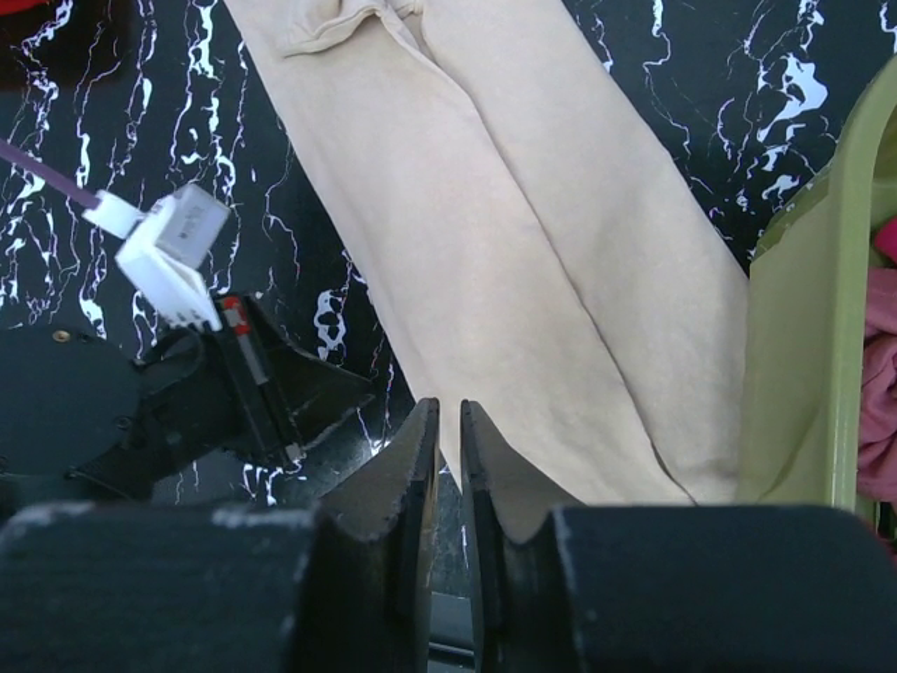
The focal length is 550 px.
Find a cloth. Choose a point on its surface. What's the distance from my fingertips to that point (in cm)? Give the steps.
Where the fingertips would meet: at (447, 414), depth ≈ 14.9 cm
Cloth: at (555, 286), depth ≈ 36.4 cm
Forward = object depth - fingertip depth = 36.4 - 14.9 = 21.5 cm
Right of the fingertips ≈ 6.9 cm
Down from the fingertips ≈ -5.6 cm
Total distance = √(forward² + right² + down²) = √(21.5² + 6.9² + (-5.6)²) = 23.3 cm
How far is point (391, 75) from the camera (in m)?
0.398
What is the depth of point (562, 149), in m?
0.371
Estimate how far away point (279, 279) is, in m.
0.415
